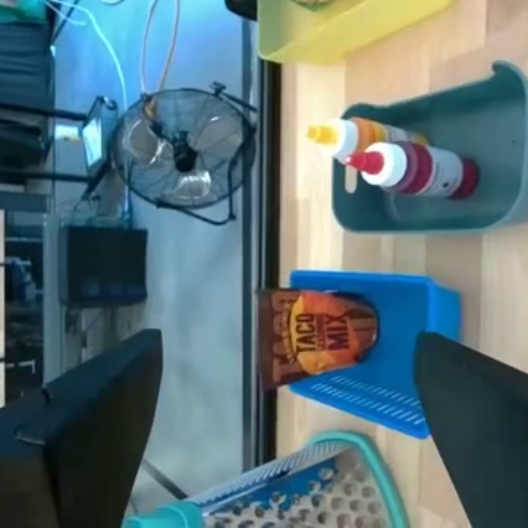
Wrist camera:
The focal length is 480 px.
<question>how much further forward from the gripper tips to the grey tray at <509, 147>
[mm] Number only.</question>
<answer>245</answer>
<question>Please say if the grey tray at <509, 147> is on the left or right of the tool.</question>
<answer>right</answer>
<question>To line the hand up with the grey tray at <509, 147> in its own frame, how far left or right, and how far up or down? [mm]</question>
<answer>right 177, then up 23</answer>
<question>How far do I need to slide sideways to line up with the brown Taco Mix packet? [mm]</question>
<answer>right 54</answer>
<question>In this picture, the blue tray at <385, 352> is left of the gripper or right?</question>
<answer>right</answer>
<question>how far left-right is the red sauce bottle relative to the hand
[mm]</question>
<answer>right 108</answer>
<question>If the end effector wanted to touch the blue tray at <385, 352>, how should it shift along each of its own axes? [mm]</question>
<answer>right 116, then down 159, then forward 276</answer>
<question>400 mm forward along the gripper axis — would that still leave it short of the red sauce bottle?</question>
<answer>nope</answer>
